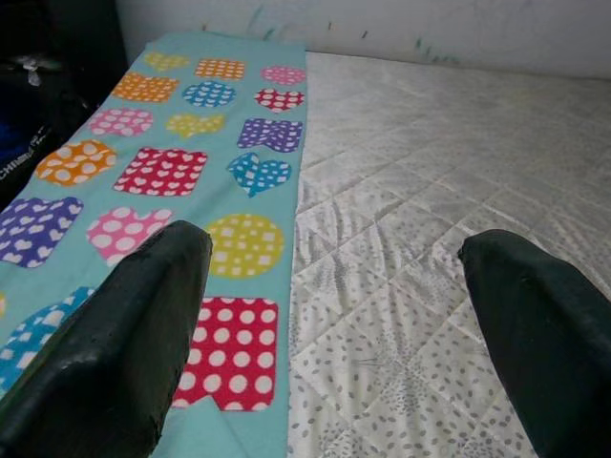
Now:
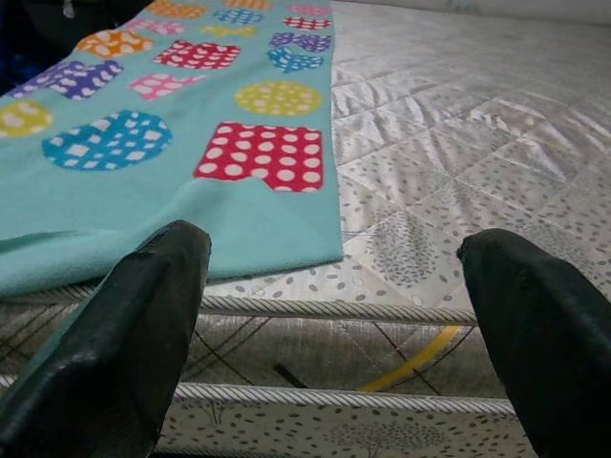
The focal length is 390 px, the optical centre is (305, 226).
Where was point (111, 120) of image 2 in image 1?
[64, 309]
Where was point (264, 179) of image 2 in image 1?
[216, 395]
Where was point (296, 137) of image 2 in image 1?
[253, 316]
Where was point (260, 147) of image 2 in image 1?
[215, 337]
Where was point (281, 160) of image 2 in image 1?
[235, 359]
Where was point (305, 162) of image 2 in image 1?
[259, 360]
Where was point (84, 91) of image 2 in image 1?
[40, 252]
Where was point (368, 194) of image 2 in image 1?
[318, 404]
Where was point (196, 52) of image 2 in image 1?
[160, 168]
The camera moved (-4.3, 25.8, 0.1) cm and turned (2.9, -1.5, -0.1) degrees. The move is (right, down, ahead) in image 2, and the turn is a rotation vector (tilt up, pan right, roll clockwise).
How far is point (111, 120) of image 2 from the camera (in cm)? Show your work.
In image 1: (64, 309)
Lens distortion: small
Without the rotation = (64, 309) rotated by (-2.9, 1.5, 0.1) degrees = (75, 328)
Disparity in y = 328 - 120 = 208 px
Pixels from centre = 328 - 226 = 102 px
Depth = (focal length * move down - pixels from centre * move ahead) / disparity = (390 * 25.8 - 102 * 0.1) / 208 = (10062 - 10.2) / 208 = 10051.8 / 208 = 48.3 cm
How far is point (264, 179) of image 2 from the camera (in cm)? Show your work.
In image 1: (216, 395)
Lens distortion: small
Without the rotation = (216, 395) rotated by (-2.9, 1.5, 0.1) degrees = (224, 418)
Disparity in y = 418 - 179 = 239 px
Pixels from centre = 418 - 226 = 192 px
Depth = (focal length * move down - pixels from centre * move ahead) / disparity = (390 * 25.8 - 192 * 0.1) / 239 = (10062 - 19.2) / 239 = 10042.8 / 239 = 42.0 cm
